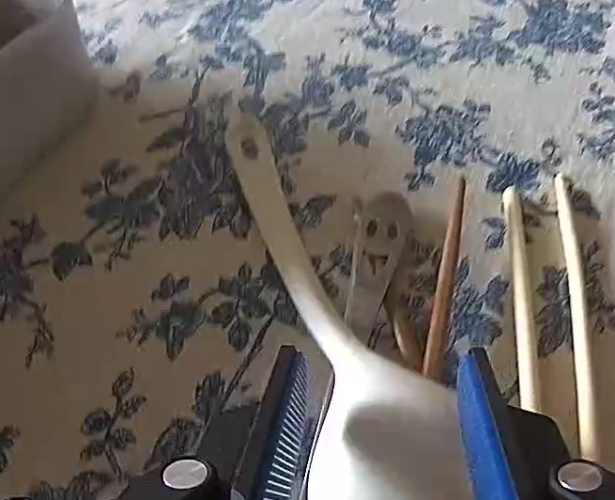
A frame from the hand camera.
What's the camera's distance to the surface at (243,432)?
9.6 cm or so.
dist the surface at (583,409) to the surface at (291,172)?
~13.0 cm
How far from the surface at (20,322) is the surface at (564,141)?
Best guess: 21.8 cm.
